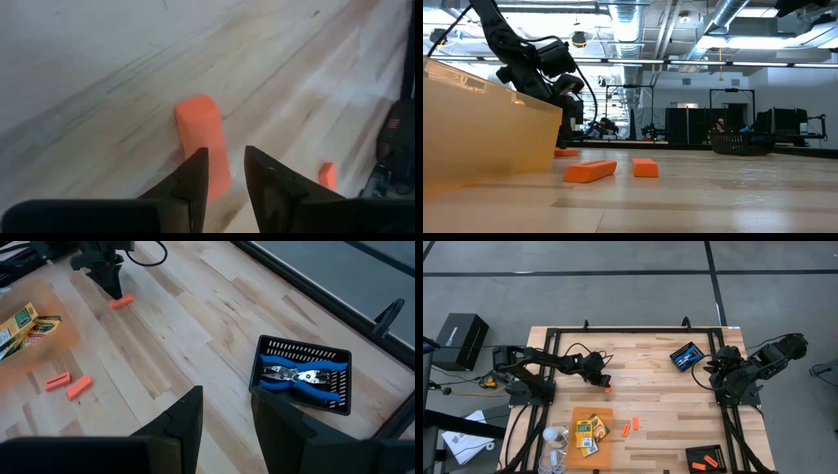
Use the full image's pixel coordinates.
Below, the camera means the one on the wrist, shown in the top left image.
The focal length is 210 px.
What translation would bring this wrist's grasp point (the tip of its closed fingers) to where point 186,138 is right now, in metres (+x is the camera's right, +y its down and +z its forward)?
(-0.022, -0.009, 0.001)

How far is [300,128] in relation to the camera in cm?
20.0

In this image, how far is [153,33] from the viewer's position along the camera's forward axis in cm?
9.2

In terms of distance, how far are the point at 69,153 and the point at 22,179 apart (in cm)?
1.6

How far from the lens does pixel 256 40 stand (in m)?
0.137

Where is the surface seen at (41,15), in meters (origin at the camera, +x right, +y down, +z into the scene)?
(-0.054, -0.034, 0.068)

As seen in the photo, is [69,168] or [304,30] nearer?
[69,168]

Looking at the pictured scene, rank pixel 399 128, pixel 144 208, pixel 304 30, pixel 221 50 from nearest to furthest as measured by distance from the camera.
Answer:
1. pixel 144 208
2. pixel 221 50
3. pixel 304 30
4. pixel 399 128

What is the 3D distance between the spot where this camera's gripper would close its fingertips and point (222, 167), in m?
0.018

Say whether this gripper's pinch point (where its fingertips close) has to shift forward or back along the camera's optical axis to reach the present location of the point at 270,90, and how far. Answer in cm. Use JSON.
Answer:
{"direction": "forward", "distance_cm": 4.8}

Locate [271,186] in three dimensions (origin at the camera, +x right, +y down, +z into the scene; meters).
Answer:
(0.022, 0.023, 0.072)

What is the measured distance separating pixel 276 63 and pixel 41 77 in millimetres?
139

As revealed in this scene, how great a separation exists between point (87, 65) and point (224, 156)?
82 mm

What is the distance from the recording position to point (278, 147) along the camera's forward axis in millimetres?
181

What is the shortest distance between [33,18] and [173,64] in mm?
53

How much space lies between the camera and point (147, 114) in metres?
0.098

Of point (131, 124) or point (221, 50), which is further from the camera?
point (221, 50)

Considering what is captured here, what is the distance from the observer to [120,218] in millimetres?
35

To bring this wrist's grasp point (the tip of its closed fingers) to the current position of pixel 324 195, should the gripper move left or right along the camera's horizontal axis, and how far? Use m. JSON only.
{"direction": "right", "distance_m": 0.023}

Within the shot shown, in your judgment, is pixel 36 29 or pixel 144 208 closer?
pixel 144 208

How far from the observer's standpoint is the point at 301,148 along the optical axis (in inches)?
8.30

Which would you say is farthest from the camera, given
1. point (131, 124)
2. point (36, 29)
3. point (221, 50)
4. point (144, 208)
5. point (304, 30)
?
point (304, 30)

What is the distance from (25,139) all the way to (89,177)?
0.027m

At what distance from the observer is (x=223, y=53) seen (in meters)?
0.121

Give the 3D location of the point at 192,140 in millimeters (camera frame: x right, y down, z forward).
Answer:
(-9, 11, 109)

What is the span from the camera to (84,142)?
8.3cm
